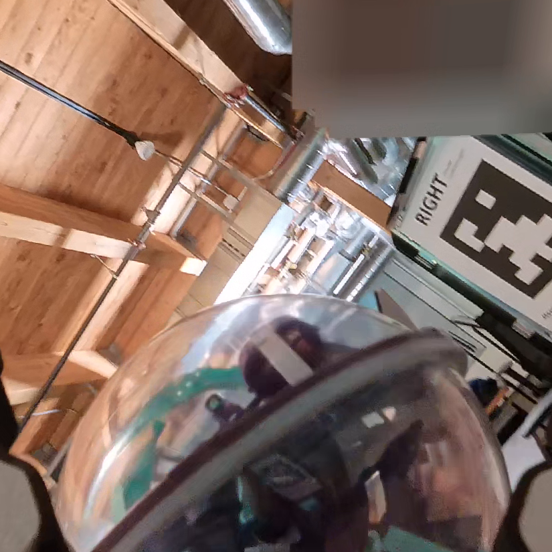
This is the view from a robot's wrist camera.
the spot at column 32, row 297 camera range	374cm.
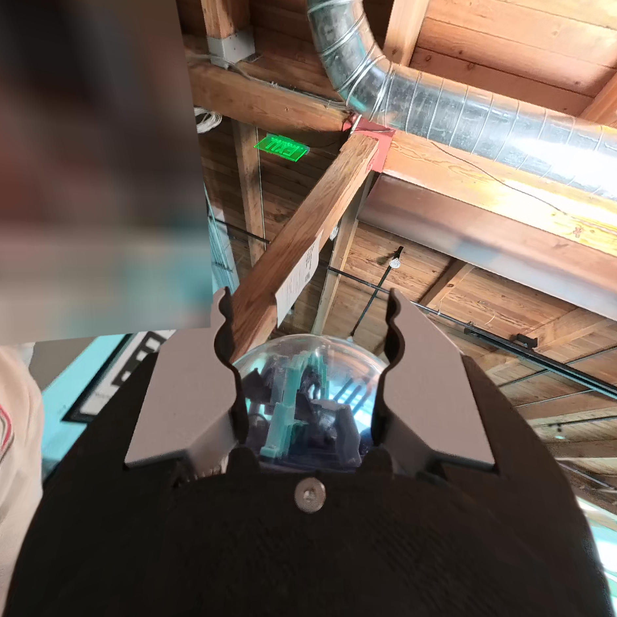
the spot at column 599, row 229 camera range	159cm.
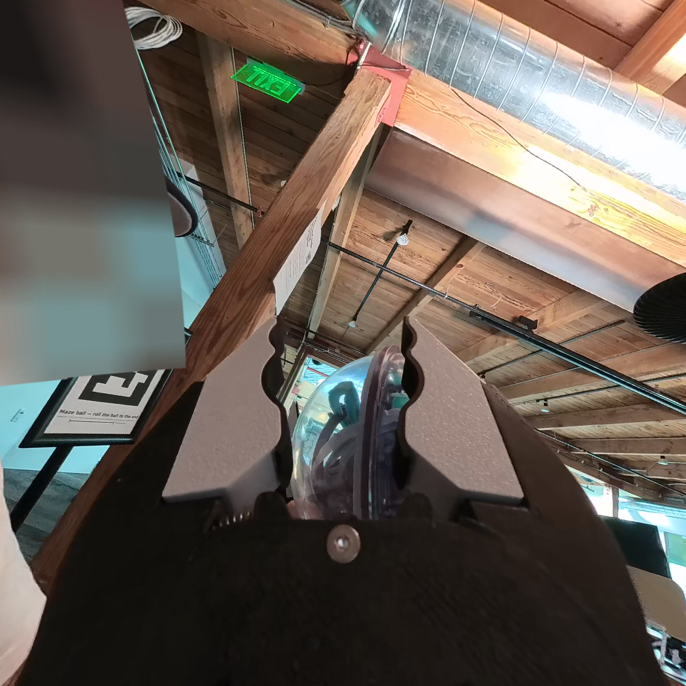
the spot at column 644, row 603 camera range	142cm.
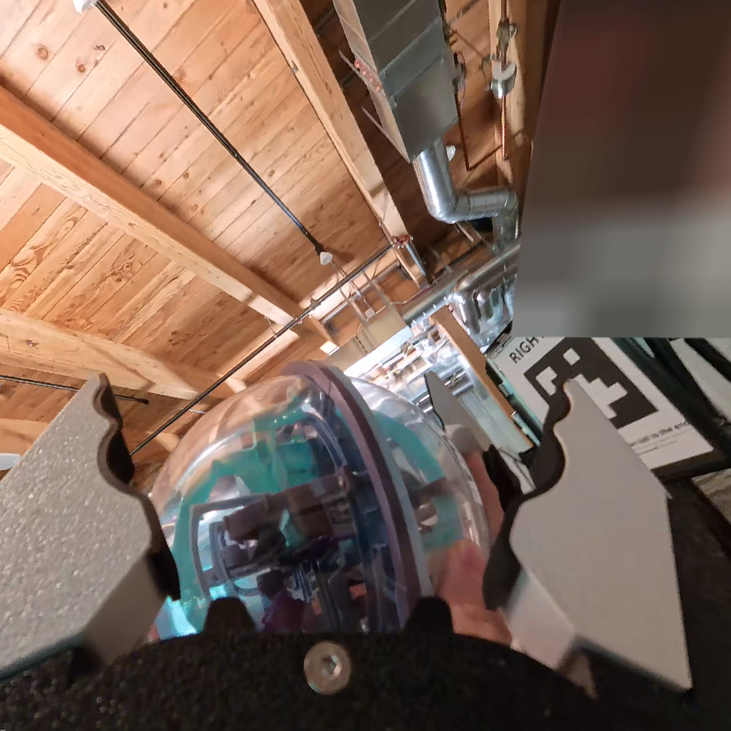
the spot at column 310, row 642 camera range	5cm.
